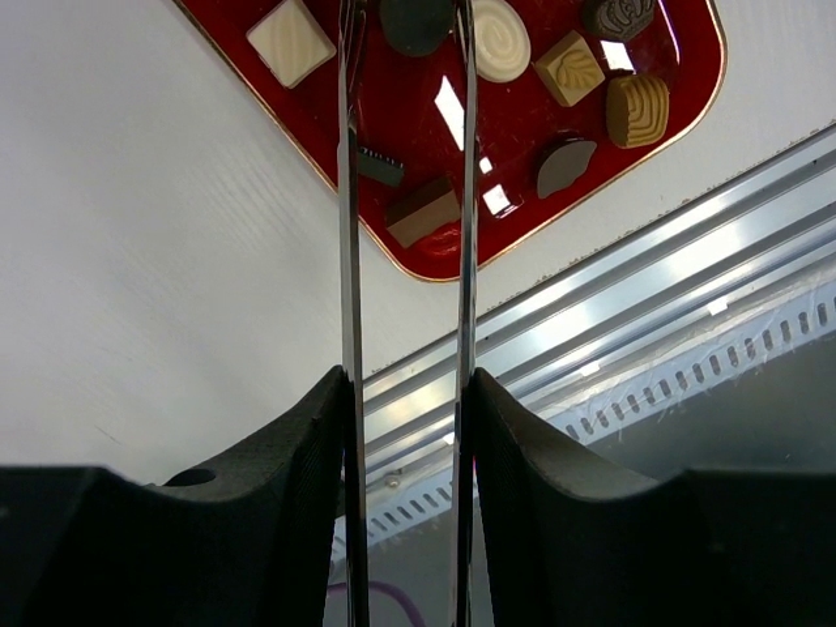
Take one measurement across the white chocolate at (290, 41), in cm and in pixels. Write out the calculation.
Real size: about 2.5 cm
Opposite edges: (266, 61), (316, 22)
Apparent size = sqrt((316 - 266)^2 + (61 - 22)^2) = 63 px
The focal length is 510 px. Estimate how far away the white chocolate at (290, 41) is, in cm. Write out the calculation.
Distance from the camera = focal length * real size / apparent size = 510 * 2.5 / 63 = 20.2 cm
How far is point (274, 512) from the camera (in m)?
0.06
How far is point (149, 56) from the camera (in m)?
0.21
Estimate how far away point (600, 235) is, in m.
0.27
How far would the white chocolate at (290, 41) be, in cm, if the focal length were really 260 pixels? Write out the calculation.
Distance from the camera = focal length * real size / apparent size = 260 * 2.5 / 63 = 10.3 cm
